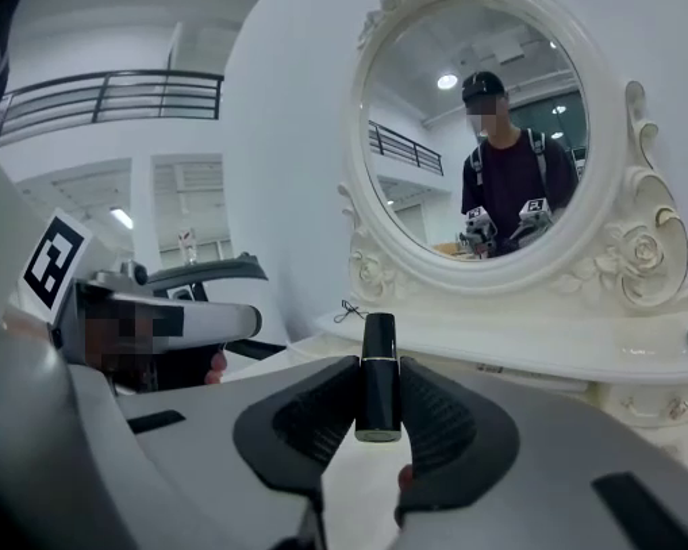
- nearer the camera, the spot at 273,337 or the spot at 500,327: the spot at 500,327
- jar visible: no
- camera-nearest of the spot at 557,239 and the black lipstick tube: the black lipstick tube
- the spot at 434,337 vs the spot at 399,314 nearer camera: the spot at 434,337
